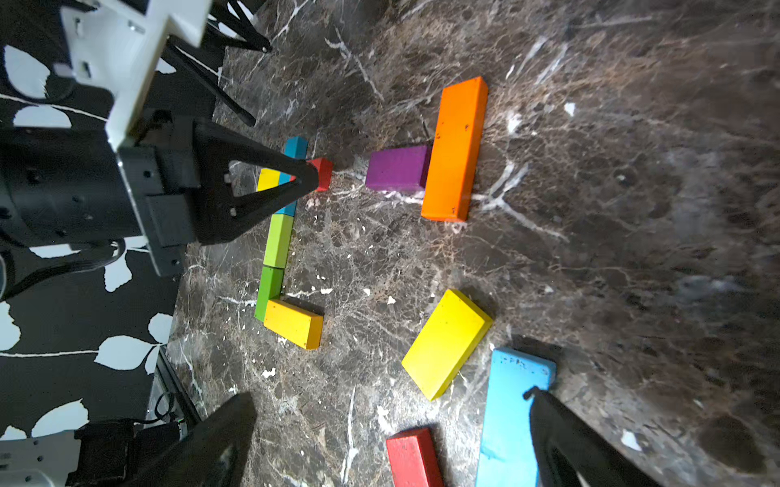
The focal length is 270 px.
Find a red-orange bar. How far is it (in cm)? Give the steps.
Location: (411, 457)
Edge pixels: (390, 466), (437, 455)
Size in the image = sqrt((437 - 390)**2 + (466 - 455)**2) = 48 px
Actual size ~ 3.3 cm
Depth = focal length * actual size / size in the image = 270 * 3.3 / 48 = 18.6 cm
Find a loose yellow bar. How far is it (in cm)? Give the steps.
Location: (447, 341)
Edge pixels: (415, 383), (473, 302)
Size in the image = sqrt((473 - 415)**2 + (383 - 302)**2) = 100 px
Actual size ~ 6.3 cm
Depth = focal length * actual size / size in the image = 270 * 6.3 / 100 = 17.0 cm
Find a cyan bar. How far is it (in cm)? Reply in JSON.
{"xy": [510, 416], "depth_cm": 14.0}
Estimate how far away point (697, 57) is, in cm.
12.4
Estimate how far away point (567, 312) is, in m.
0.142
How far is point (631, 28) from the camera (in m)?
0.141
